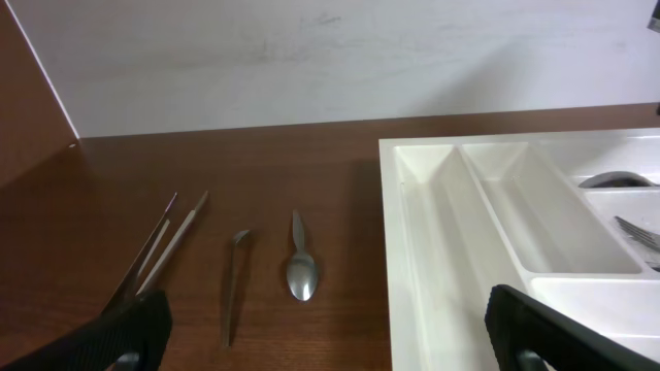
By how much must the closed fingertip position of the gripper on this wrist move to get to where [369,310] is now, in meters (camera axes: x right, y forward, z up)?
(0.032, 0.176, -0.067)

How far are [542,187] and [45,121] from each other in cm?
77.5

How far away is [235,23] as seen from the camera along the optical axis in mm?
524

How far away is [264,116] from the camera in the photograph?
0.603 m

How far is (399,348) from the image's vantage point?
19.6cm

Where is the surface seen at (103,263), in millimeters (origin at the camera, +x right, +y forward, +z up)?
(-238, 347, -81)

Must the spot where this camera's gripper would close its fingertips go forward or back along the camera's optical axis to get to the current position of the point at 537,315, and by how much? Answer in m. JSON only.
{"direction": "back", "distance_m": 0.022}

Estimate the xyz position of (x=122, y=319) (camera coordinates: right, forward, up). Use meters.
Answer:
(-0.047, 0.075, -0.030)

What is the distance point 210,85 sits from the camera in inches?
22.76

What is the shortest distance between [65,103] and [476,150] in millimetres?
707

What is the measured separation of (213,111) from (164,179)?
17.7cm

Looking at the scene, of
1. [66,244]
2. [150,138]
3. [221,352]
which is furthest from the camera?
[150,138]

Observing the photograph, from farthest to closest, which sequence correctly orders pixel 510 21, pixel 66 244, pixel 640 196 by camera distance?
pixel 510 21 → pixel 66 244 → pixel 640 196

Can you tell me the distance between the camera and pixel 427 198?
39.2cm

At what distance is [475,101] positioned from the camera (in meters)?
0.567

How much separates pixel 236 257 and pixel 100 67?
1.559 feet

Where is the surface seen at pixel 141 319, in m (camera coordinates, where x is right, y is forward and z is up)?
(-0.047, 0.081, -0.033)

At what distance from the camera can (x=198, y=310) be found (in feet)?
0.941

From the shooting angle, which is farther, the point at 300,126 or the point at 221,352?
the point at 300,126

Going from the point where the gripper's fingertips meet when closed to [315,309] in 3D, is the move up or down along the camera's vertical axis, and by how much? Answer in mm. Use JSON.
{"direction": "down", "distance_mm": 69}

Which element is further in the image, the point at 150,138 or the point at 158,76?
the point at 150,138

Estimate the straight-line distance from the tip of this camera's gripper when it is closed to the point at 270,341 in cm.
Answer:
18.9

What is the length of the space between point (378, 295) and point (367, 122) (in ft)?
1.199

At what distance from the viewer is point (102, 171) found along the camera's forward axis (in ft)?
1.719

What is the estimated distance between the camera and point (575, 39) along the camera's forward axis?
1.660 feet

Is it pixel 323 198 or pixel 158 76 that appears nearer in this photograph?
pixel 323 198

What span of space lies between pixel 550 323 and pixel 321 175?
1.278ft
